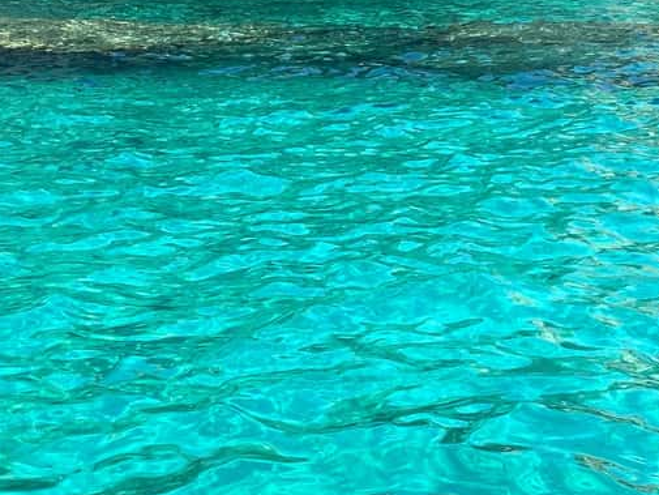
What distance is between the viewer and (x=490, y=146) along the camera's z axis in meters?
10.5

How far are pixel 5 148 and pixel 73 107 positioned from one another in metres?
1.73

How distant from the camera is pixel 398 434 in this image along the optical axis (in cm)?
546

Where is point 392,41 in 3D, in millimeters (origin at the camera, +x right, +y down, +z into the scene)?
(745, -2453, 15909)

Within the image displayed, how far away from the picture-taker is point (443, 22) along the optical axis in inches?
680

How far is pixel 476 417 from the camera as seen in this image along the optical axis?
561 cm

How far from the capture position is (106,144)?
1095 cm

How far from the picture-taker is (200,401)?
5.79 meters

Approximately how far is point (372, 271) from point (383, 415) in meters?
1.98

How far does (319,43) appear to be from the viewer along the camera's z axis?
1580cm

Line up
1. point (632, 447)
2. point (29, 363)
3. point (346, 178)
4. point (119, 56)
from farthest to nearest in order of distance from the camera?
point (119, 56) → point (346, 178) → point (29, 363) → point (632, 447)

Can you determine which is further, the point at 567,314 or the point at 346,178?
the point at 346,178

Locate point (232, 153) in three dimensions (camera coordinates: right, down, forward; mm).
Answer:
(-757, -736, 10465)

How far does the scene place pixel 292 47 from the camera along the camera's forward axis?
1551cm

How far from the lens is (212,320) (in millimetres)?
6772

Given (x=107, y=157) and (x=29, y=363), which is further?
(x=107, y=157)

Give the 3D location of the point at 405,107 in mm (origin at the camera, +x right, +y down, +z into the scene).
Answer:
(685, -1265, 12109)

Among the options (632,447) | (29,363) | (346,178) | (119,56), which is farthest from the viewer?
(119,56)

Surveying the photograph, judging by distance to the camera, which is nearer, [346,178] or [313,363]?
[313,363]

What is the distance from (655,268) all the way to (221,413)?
289 cm

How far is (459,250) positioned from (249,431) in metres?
2.71

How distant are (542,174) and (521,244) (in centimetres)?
174

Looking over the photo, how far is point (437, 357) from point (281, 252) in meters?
1.87
